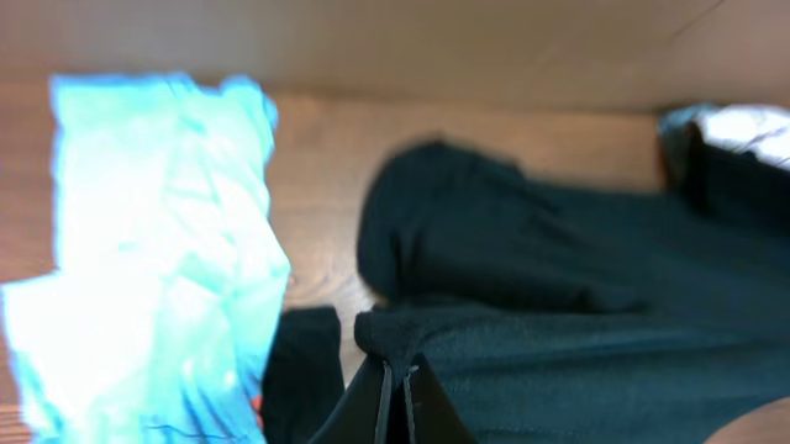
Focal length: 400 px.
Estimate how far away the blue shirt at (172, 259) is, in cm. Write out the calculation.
True span ≈ 24.7 cm
Opposite edges: (56, 259), (286, 259)
Apparent span = 286 - 56 = 230 px
Distance = focal length · true span / apparent span = 400 · 24.7 / 230 = 43.0 cm
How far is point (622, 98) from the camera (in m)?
0.603
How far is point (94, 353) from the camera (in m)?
0.401
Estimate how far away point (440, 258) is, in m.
0.468
